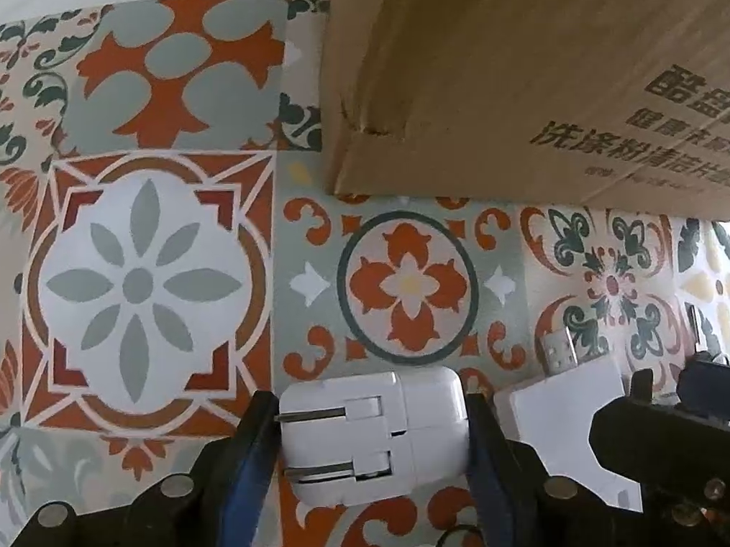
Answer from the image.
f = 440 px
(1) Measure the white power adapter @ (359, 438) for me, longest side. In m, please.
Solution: Estimated 0.044 metres.
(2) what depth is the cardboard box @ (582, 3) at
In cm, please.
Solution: Maybe 6.0 centimetres.
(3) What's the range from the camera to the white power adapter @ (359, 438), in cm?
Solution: Roughly 9.6 centimetres.
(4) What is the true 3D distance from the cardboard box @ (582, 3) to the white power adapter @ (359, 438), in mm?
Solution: About 101 millimetres.
